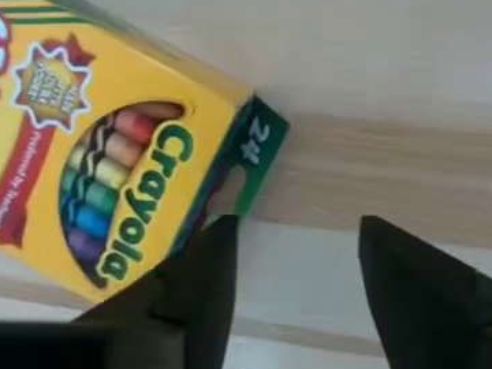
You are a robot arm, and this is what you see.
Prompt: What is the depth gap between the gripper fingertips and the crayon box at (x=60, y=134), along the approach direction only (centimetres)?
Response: 1.5 centimetres

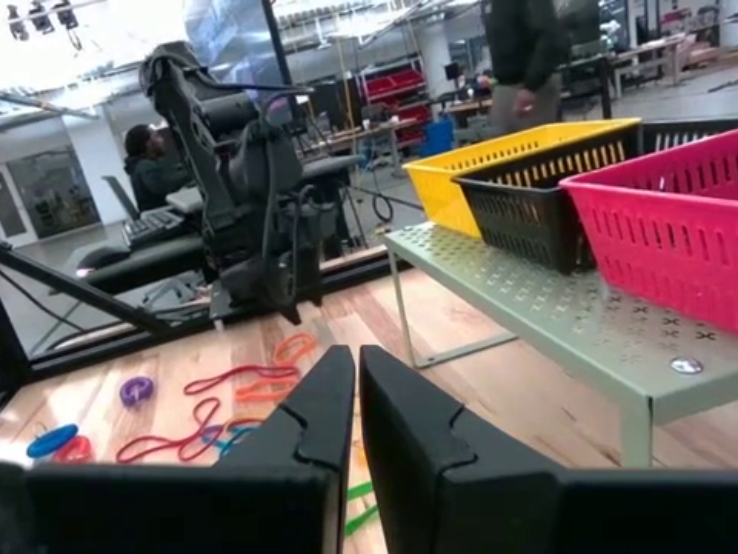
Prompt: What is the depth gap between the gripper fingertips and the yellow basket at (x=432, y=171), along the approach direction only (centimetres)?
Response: 30.0 centimetres

